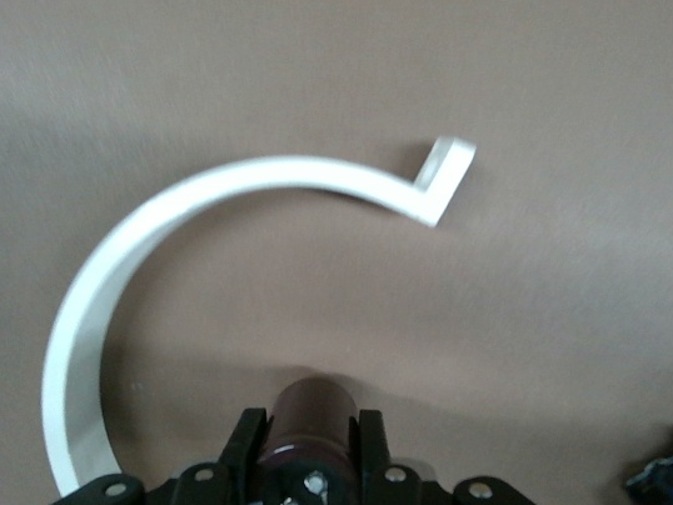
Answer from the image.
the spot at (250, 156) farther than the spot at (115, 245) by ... 23 millimetres
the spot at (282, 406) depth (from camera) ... 152 millimetres
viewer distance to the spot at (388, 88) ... 161 millimetres
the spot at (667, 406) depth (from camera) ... 177 millimetres
